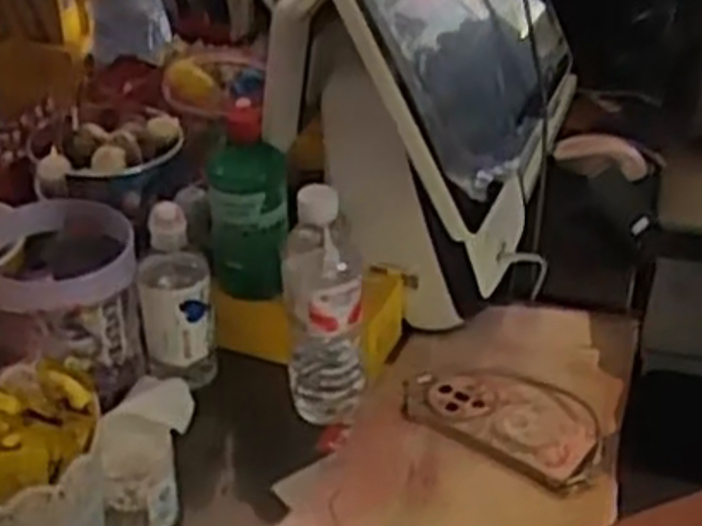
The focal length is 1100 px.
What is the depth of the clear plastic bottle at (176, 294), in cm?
99.4
